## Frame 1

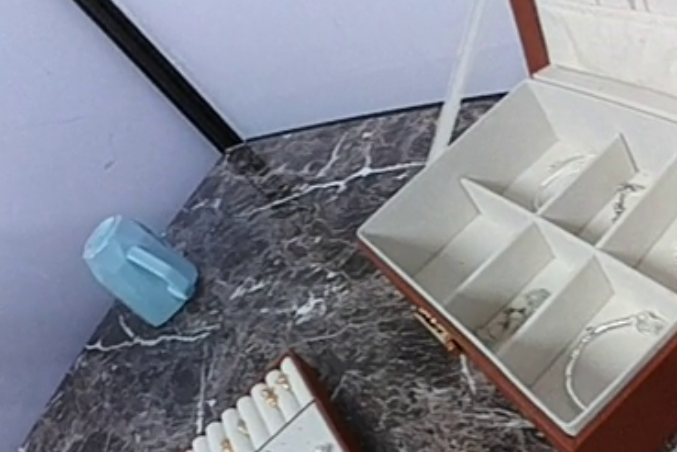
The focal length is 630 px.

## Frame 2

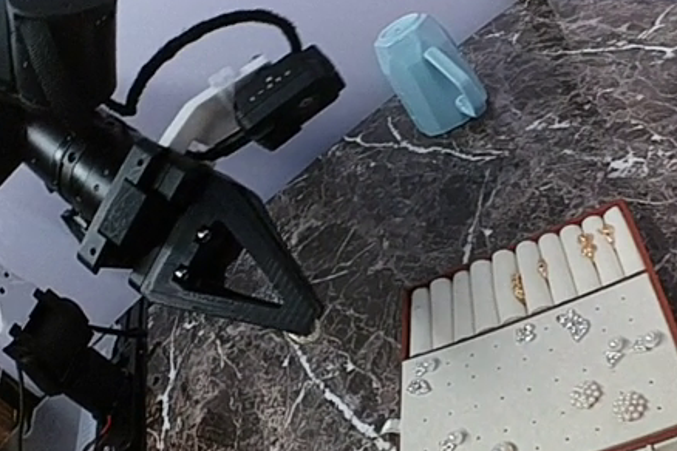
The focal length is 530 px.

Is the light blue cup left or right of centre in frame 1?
Left
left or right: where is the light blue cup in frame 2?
Right
